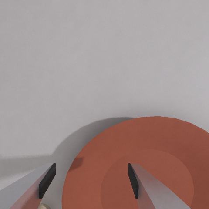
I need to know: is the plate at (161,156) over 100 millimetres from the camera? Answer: yep
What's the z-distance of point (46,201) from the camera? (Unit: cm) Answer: Maybe 20.3 centimetres.
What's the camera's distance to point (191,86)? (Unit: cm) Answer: It's 18.4 centimetres away.
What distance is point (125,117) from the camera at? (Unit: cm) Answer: The depth is 18.8 centimetres.
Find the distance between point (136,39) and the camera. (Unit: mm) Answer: 176 millimetres from the camera.
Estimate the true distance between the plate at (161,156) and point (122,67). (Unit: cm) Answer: The distance is about 13.7 centimetres.
